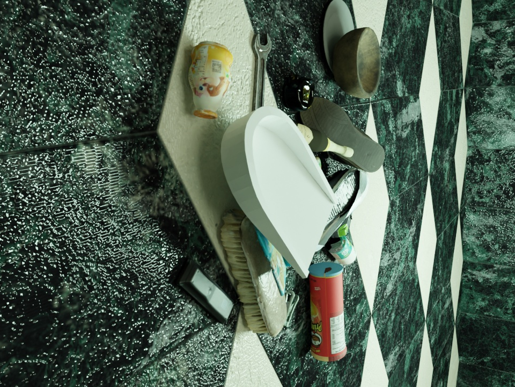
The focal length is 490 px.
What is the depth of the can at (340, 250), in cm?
123.8
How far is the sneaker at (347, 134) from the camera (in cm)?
112.0
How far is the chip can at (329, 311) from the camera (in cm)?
115.4
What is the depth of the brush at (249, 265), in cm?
89.8
